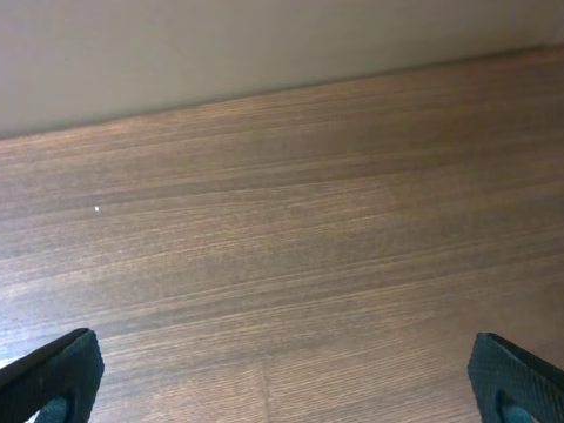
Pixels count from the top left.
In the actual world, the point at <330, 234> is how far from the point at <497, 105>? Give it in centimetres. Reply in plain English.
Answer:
distance from the point at <330, 234> to the point at <497, 105> is roughly 27.2 centimeters
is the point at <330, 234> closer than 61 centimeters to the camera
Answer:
yes
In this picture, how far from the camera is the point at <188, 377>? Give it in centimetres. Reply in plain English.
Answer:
The range from the camera to the point at <188, 377> is 32.2 centimeters.
